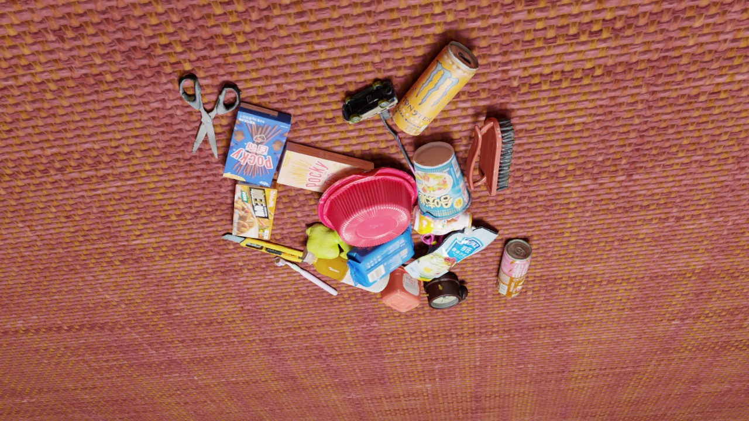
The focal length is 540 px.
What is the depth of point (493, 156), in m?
0.869
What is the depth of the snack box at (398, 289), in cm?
119.7
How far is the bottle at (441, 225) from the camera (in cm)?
102.5
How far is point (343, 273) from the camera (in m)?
1.104
